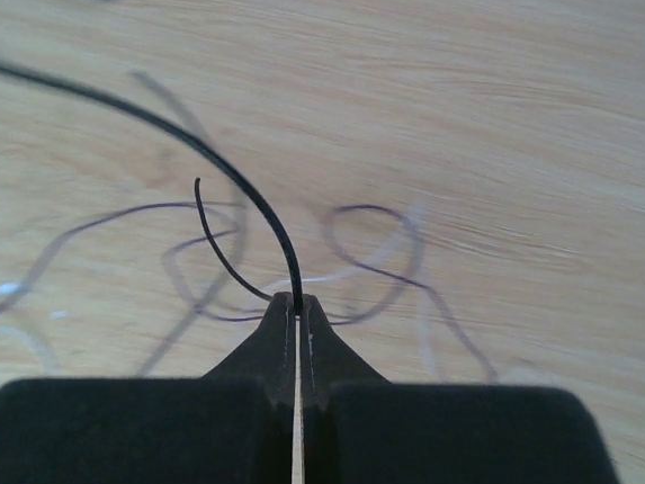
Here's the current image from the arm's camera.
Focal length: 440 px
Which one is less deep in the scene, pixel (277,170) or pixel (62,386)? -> In this photo, of pixel (277,170) and pixel (62,386), the one closer to the camera is pixel (62,386).
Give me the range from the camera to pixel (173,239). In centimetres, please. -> Pixel (173,239) lies at roughly 29.2 cm from the camera.
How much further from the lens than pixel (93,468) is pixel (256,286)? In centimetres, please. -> Along the viewing axis, pixel (256,286) lies beyond pixel (93,468) by 26.8 cm.
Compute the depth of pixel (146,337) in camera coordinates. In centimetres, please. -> Looking through the camera, pixel (146,337) is about 28.1 cm away.
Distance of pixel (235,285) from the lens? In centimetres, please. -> The distance between the camera and pixel (235,285) comes out to 29.5 cm.
